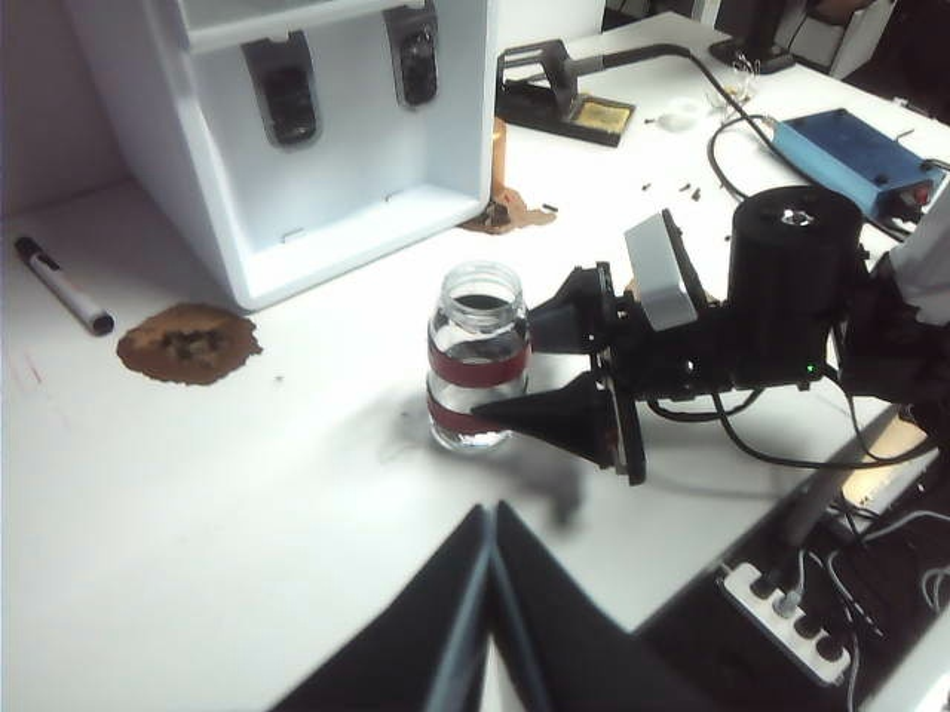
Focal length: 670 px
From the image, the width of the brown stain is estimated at 10.8 centimeters.
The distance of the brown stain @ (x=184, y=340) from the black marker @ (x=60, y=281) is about 12.7 centimeters.
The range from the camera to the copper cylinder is 64.9 centimeters.
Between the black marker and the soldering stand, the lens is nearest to the black marker.
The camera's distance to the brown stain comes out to 52.4 centimeters.
